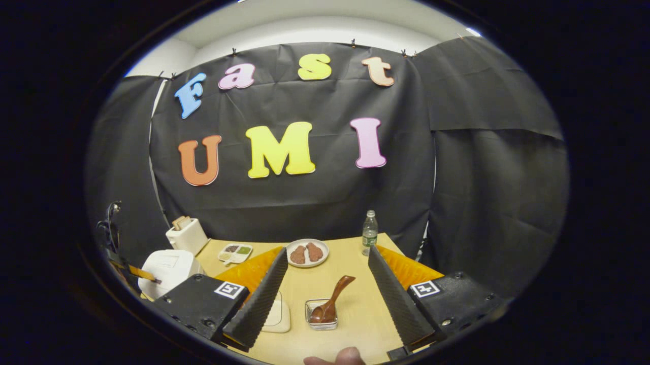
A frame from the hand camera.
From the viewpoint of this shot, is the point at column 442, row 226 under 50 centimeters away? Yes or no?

no

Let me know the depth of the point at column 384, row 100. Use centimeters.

Around 81 centimeters.

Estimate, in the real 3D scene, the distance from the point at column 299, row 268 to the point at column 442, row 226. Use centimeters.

Best guess: 86 centimeters.

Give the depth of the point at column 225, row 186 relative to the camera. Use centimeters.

About 75 centimeters.

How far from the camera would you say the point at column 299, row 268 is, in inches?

Roughly 22 inches from the viewpoint.

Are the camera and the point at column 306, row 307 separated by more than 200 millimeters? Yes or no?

yes

